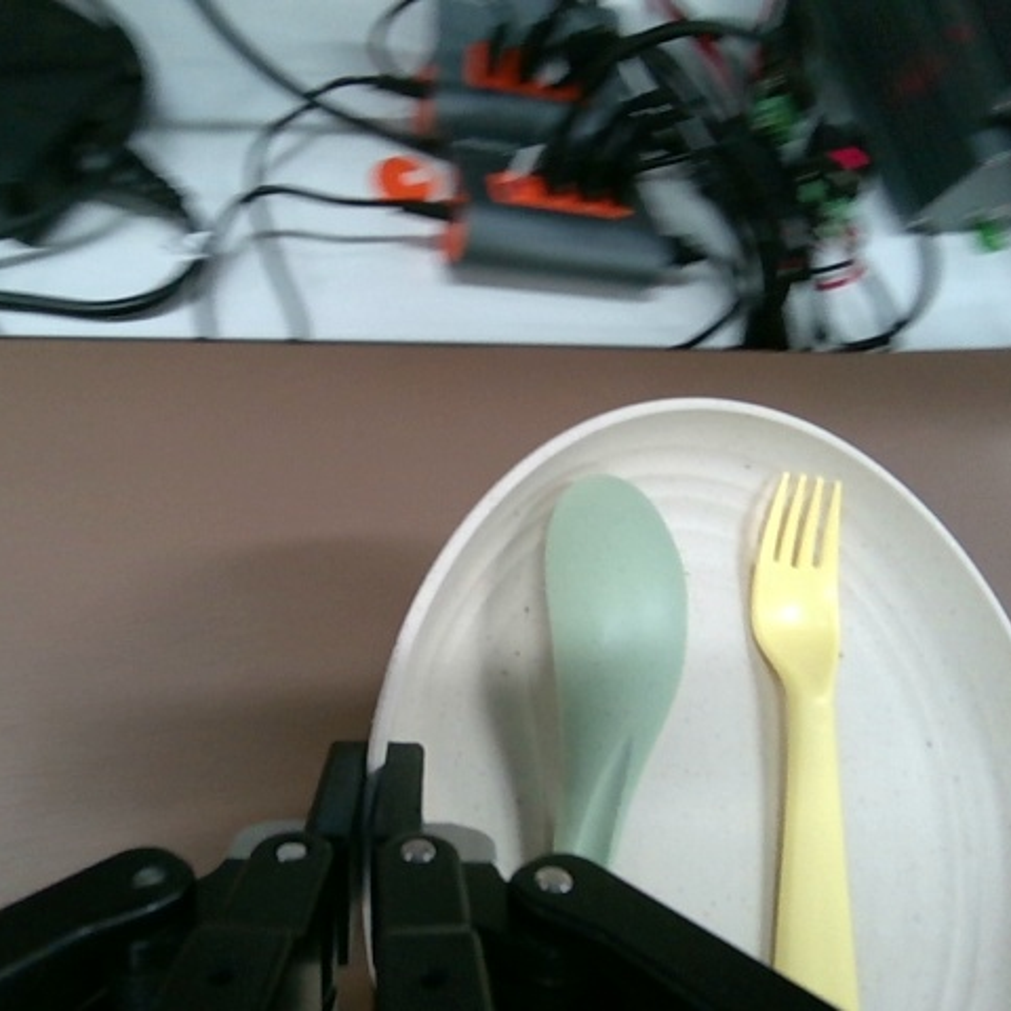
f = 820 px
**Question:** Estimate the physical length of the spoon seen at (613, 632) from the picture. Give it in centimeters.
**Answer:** It measures roughly 7.9 cm.

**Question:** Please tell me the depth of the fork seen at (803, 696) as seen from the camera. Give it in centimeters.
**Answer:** It's roughly 18.8 cm from the lens.

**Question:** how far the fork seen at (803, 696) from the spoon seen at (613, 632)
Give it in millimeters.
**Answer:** It's about 53 mm.

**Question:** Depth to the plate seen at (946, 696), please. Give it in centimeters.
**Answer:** Close to 19.7 cm.

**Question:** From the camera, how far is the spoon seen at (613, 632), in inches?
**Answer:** Close to 6.8 in.

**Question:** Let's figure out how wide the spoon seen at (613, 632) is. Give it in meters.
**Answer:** About 0.028 m, judging by the image.

